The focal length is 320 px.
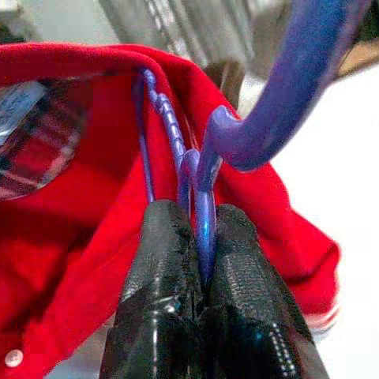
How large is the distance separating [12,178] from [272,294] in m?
0.208

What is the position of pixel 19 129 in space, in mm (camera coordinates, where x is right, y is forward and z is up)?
(-113, 201, 40)

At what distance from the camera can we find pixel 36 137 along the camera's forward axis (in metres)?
0.210

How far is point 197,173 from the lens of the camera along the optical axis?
7.5cm

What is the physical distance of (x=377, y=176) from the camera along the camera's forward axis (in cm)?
34.5

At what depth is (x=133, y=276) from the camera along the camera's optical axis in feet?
0.203

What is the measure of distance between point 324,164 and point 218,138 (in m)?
0.389

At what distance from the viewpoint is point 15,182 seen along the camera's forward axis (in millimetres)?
215

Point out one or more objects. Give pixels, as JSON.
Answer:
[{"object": "purple hanger", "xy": [264, 118]}]

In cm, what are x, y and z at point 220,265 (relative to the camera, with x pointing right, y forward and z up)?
(0.6, 6.7, -1.6)

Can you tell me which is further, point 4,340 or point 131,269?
point 4,340

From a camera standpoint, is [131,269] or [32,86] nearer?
[131,269]

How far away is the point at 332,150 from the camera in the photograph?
1.425 ft

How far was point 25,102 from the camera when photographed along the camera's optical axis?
193mm

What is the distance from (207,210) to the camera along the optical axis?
0.076m

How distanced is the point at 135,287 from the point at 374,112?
0.513 meters

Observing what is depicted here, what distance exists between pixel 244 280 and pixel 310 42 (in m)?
0.043

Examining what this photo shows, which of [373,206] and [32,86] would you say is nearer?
[32,86]
